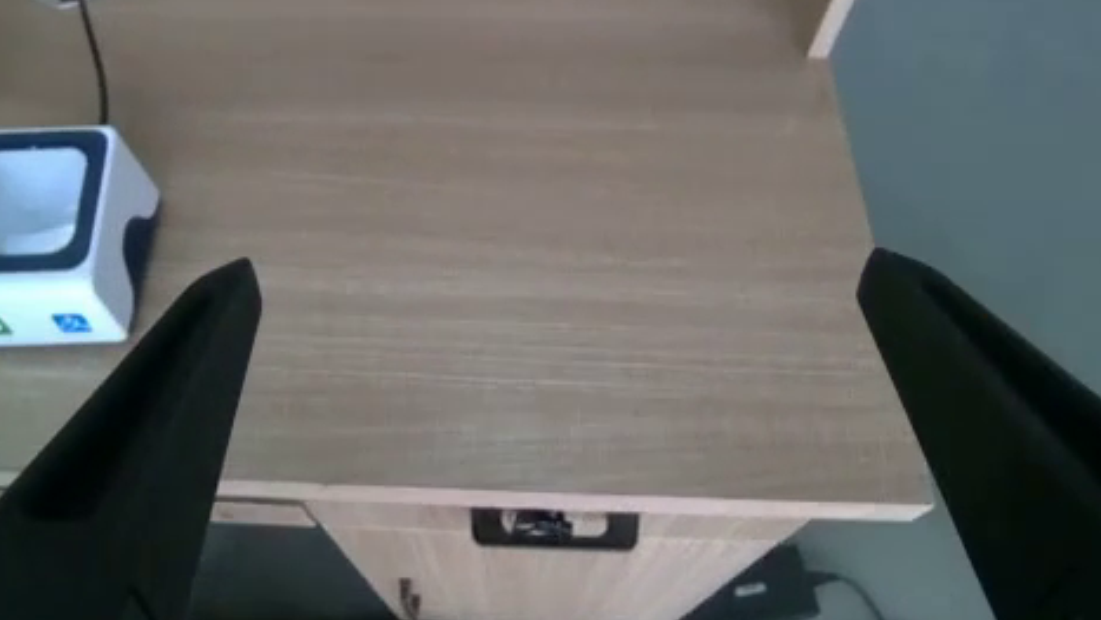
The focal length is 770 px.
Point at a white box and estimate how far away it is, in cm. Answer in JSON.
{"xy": [38, 251], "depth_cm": 41.2}
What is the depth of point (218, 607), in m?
1.039
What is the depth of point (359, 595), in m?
1.048
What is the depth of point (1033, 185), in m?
1.445
